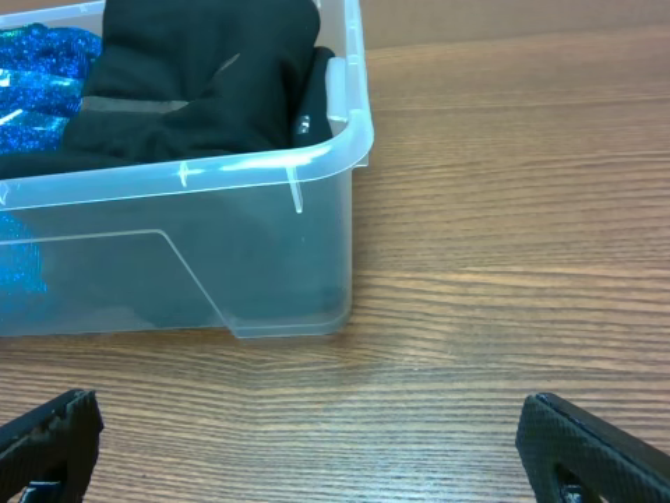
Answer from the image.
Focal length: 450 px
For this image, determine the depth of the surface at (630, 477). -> approximately 0.066 m
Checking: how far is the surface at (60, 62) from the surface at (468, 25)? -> approximately 0.448 m
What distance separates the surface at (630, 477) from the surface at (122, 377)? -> approximately 0.265 m
